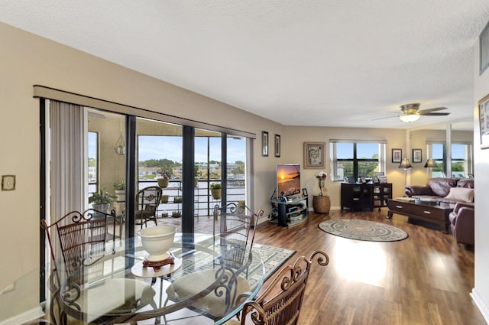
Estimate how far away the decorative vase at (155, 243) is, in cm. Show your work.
Edge pixels: (138, 232), (176, 232)
Physical span ≈ 27.0 cm
Span in the image = 176 - 138 = 38 px
Focal length ≈ 240 px
Distance from the camera = focal length · physical span / span in the image = 240 · 27.0 / 38 = 170.5 cm
